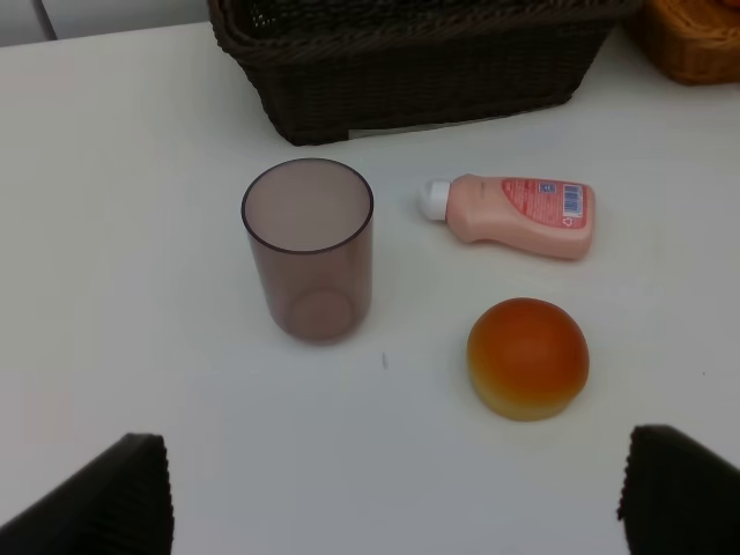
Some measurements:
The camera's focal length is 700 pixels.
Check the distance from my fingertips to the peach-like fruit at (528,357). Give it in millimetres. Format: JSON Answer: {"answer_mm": 263}
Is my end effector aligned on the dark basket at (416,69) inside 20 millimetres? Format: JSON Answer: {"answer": false}
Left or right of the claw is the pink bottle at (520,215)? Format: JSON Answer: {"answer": "right"}
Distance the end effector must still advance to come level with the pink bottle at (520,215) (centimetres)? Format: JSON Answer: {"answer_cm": 32.8}
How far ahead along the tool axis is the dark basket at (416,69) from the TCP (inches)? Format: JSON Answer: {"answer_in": 15.7}
